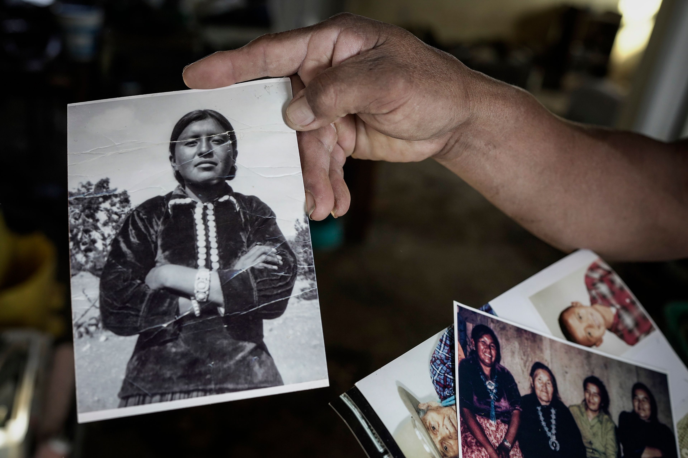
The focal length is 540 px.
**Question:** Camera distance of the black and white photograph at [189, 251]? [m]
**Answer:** 0.297 meters.

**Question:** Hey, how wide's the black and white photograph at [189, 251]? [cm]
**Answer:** 13.2 centimeters.

